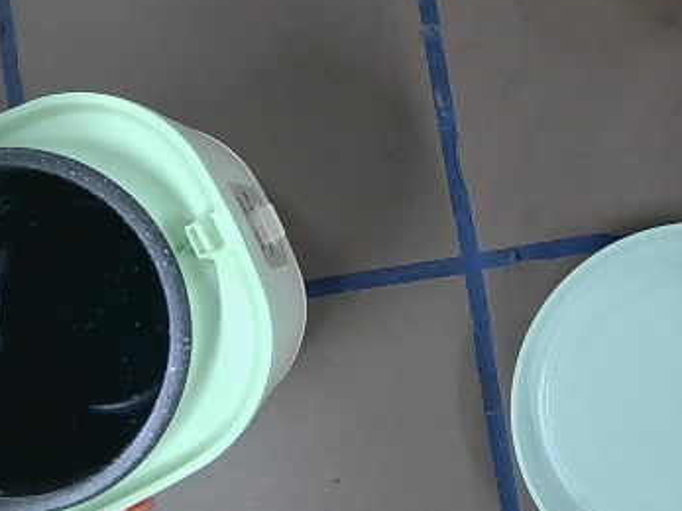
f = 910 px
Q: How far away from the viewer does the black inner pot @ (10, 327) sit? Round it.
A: I'd say 0.47 m.
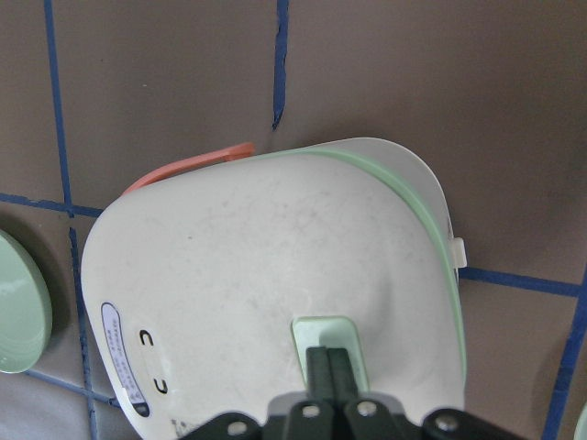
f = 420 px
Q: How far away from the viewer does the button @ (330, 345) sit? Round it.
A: I'd say 0.16 m.
